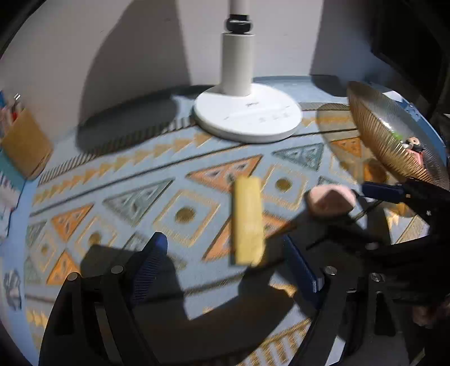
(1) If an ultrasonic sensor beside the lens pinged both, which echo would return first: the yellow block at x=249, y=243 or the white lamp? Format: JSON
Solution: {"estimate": "the yellow block"}
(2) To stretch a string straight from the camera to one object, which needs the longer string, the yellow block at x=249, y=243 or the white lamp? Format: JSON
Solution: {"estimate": "the white lamp"}
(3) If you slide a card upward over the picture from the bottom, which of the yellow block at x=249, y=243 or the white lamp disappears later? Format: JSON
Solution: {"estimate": "the white lamp"}
